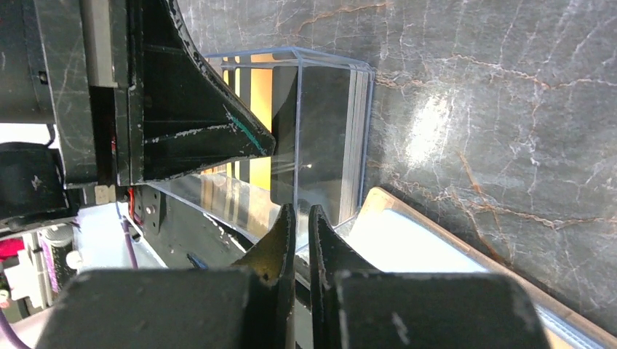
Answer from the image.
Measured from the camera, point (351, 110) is 6.5 in away.
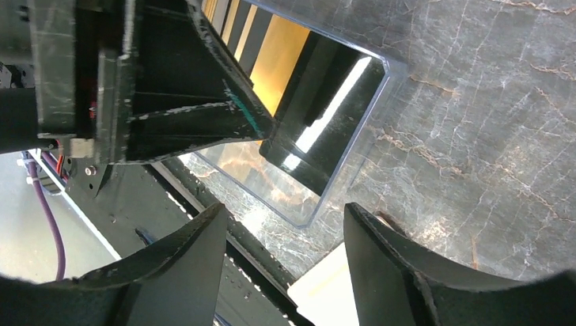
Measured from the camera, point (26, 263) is 19.1 in away.
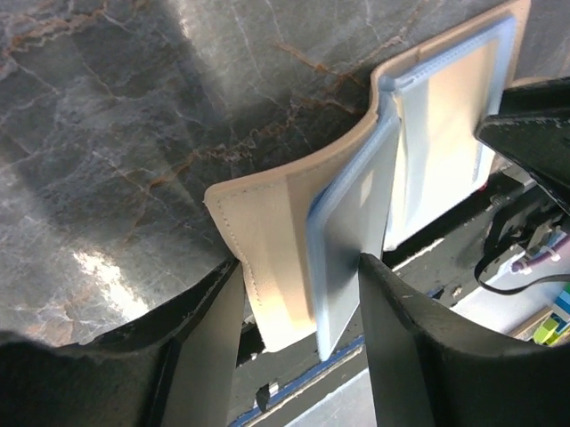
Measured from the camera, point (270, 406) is 9.8 in away.
